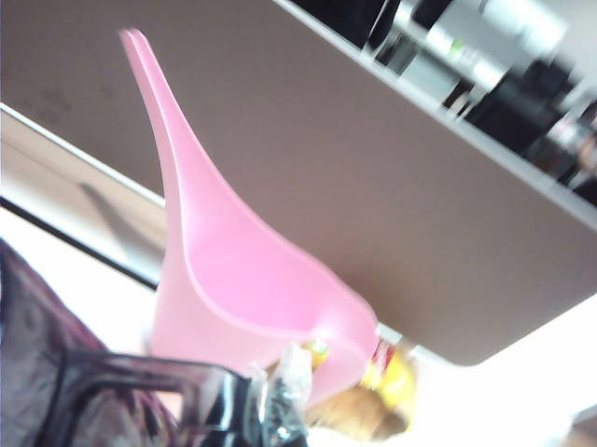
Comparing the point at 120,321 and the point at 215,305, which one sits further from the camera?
the point at 120,321

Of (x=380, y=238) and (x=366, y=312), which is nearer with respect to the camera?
(x=366, y=312)

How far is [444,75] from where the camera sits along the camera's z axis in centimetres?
279.1

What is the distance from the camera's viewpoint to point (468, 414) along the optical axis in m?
0.68

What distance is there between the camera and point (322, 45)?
457mm

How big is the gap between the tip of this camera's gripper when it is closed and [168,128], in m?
0.28

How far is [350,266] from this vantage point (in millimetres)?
594

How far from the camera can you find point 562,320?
0.57m

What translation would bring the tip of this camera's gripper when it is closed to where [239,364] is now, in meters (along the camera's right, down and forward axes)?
(-0.047, 0.087, 0.274)

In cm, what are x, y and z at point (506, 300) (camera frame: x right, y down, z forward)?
(26.8, 10.4, 56.4)

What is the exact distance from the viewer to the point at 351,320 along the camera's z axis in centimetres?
41.5

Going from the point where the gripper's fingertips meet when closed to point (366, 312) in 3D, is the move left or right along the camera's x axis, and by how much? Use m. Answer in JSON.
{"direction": "right", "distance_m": 0.070}

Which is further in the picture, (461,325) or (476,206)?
(461,325)

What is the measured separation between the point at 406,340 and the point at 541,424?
1.095 feet

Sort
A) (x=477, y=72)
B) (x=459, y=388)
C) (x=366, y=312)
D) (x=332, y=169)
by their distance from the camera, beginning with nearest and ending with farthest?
(x=366, y=312) → (x=332, y=169) → (x=459, y=388) → (x=477, y=72)

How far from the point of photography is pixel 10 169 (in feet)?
1.82

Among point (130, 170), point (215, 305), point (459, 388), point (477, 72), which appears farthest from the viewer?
point (477, 72)

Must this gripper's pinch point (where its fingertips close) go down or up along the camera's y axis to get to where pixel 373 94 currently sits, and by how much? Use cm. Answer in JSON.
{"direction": "up", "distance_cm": 17.8}

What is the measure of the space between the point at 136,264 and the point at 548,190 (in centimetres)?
51.1

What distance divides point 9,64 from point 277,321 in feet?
1.61

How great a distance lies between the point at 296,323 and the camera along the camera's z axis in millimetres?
419

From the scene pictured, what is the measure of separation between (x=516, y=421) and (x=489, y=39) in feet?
8.89

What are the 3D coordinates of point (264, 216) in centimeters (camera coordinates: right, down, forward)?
(-5.5, -0.8, 58.7)

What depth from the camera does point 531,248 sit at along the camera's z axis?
20.23 inches

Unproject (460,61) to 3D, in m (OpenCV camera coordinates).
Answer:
(1.003, -1.028, 2.732)

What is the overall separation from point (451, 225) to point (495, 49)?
9.132ft

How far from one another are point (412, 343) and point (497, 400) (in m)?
0.23
